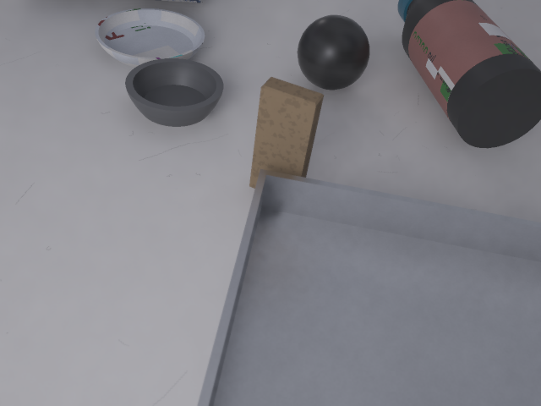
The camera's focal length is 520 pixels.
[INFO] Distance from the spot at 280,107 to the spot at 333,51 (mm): 94
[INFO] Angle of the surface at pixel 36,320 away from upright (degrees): 90
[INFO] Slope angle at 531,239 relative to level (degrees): 90
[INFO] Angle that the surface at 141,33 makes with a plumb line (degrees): 90
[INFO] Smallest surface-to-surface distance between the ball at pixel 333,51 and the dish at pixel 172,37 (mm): 59
